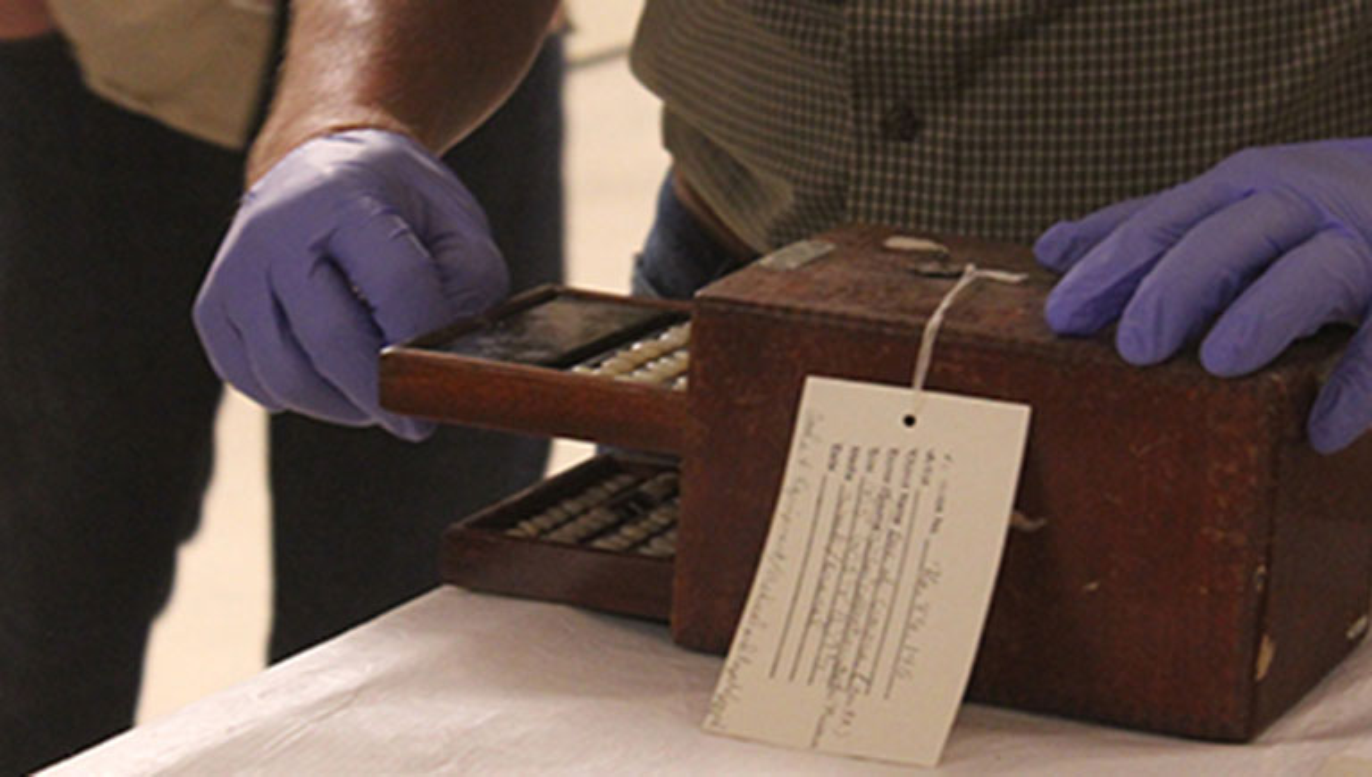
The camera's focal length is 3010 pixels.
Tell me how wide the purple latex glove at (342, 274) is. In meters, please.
Maybe 0.111 m.
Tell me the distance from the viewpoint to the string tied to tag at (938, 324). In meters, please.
Looks like 0.948 m.
